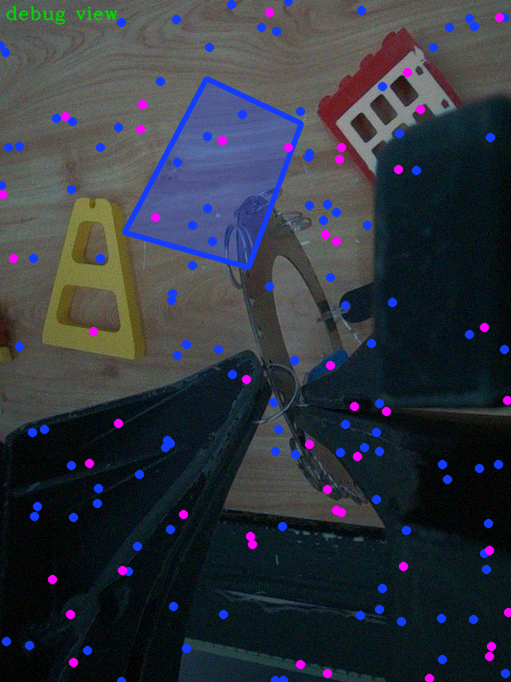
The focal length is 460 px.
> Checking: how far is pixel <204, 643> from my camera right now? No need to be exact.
about 15 inches
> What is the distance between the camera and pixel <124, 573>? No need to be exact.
about 4 inches
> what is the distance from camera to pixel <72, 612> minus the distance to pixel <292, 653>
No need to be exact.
about -11 inches
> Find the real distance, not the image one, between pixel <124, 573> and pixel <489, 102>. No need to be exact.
about 4 inches
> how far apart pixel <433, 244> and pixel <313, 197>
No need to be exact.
about 13 inches
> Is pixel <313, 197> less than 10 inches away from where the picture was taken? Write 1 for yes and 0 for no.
0
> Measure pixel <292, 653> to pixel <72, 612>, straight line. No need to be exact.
about 14 inches
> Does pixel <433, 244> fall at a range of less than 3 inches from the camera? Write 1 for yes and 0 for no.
1
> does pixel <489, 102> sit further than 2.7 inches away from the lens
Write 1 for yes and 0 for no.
0
